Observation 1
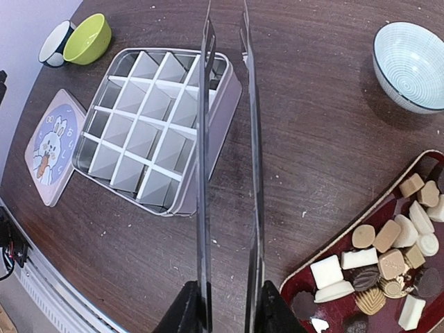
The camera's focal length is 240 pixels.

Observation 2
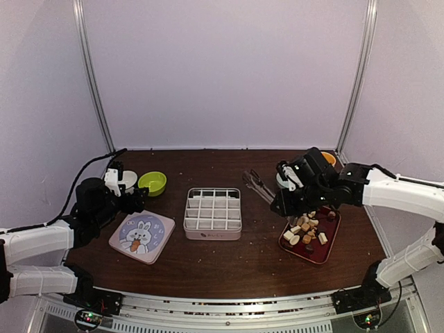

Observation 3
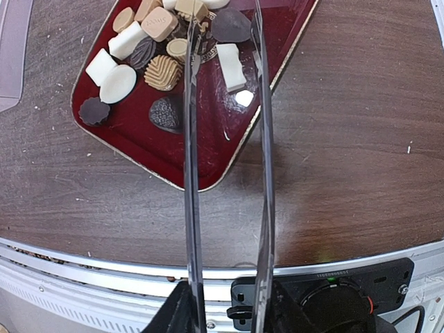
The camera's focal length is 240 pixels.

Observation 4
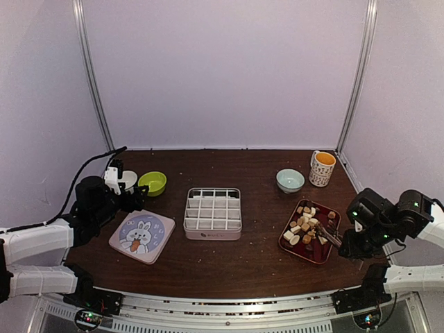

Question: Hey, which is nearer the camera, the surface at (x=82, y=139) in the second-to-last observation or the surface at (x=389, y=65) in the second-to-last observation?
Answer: The surface at (x=389, y=65) in the second-to-last observation.

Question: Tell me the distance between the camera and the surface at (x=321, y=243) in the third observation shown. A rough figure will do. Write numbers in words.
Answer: One hundred ninety-nine millimetres.

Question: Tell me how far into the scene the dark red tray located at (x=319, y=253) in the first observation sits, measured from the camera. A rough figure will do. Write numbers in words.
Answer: Two hundred millimetres.

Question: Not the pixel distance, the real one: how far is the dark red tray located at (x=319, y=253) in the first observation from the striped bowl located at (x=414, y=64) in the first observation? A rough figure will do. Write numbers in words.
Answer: Two hundred thirty-seven millimetres.

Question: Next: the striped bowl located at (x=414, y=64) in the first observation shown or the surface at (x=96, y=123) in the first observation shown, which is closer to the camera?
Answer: The striped bowl located at (x=414, y=64) in the first observation shown.

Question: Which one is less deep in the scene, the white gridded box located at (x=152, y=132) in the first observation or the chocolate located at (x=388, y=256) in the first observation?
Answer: The chocolate.

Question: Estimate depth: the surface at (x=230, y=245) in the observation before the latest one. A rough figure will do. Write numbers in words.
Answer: Two hundred ten millimetres.

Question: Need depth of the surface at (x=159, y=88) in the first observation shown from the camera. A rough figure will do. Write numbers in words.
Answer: Two hundred sixty-six millimetres.

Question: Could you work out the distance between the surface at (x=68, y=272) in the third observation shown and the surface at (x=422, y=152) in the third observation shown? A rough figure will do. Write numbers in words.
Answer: Four hundred forty millimetres.

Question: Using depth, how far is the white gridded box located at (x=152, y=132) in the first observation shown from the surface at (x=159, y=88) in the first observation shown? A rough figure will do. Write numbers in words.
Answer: Fifty-four millimetres.

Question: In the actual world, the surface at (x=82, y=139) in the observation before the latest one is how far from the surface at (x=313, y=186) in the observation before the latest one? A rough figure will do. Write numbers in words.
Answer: Two hundred thirty millimetres.

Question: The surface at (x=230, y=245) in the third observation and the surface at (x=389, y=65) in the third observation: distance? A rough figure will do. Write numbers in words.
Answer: Two hundred twenty-six millimetres.

